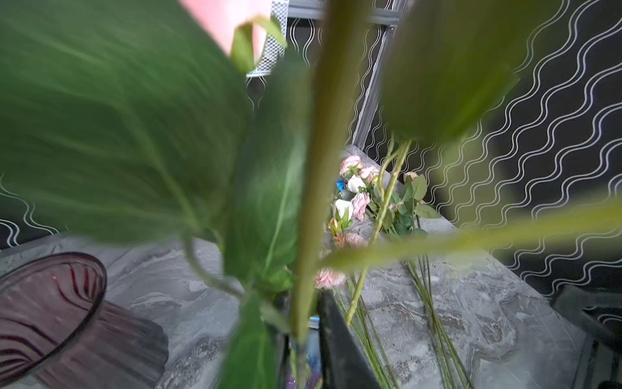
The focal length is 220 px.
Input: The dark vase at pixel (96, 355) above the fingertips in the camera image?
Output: No.
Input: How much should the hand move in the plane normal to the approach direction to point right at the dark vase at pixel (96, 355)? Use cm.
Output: You'd move 21.1 cm left and 15.4 cm down.
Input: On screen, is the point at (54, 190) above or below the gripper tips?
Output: In the photo, the point at (54, 190) is above the gripper tips.
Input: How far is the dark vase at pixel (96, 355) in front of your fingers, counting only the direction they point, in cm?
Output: 5.9 cm more.
